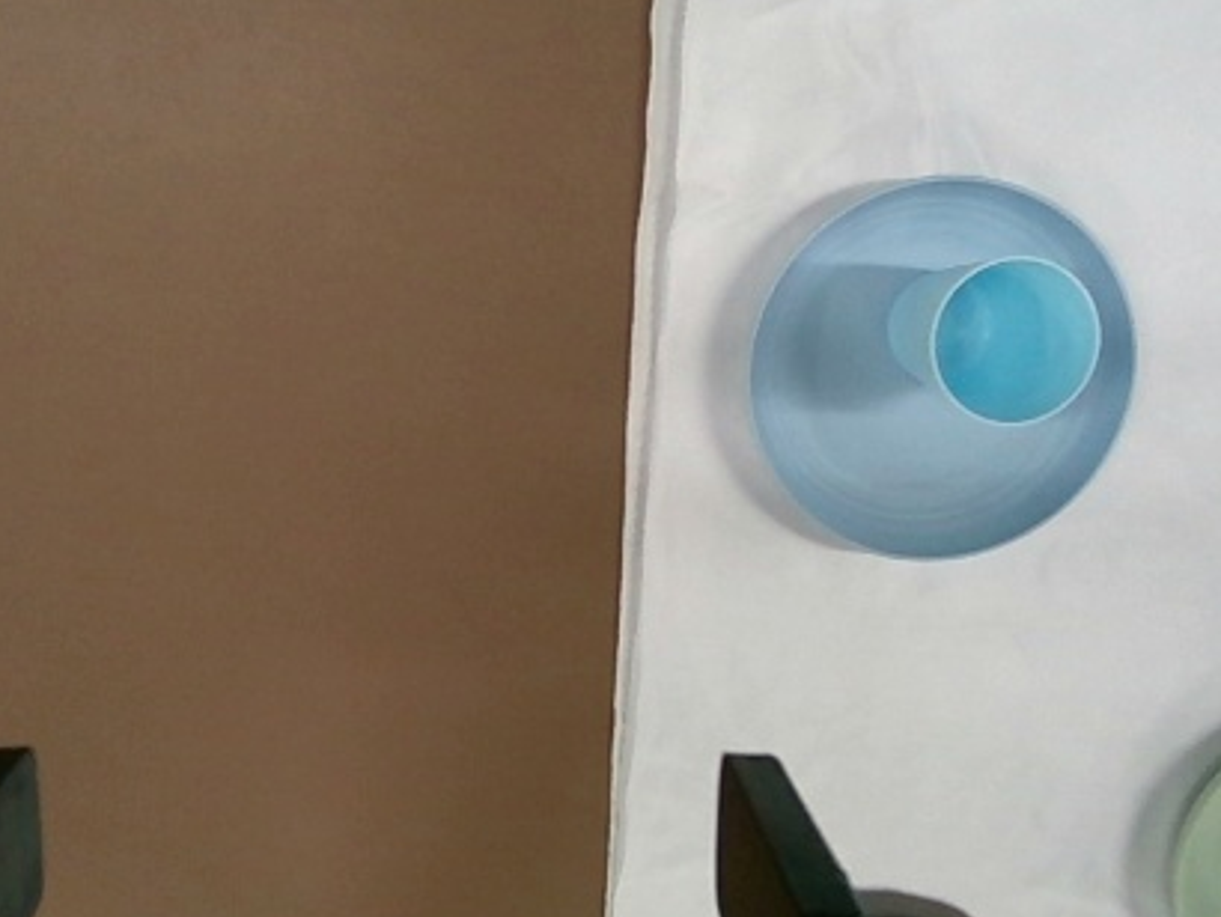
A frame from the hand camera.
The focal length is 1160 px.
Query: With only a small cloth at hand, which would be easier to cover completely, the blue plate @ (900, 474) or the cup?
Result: the cup
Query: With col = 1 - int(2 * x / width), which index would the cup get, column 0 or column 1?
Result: column 0
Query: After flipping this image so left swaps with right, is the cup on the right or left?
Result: left
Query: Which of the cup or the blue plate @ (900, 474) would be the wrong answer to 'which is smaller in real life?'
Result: the blue plate
